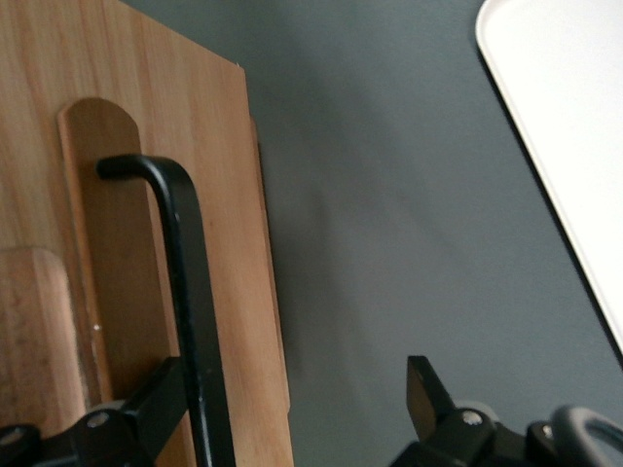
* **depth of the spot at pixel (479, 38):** 31.5 centimetres
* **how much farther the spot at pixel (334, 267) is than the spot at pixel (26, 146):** 28.4 centimetres
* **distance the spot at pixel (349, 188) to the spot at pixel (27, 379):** 30.9 centimetres
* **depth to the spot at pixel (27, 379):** 10.7 centimetres
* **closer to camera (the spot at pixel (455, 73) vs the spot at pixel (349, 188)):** the spot at pixel (455, 73)
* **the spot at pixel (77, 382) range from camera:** 11.5 centimetres
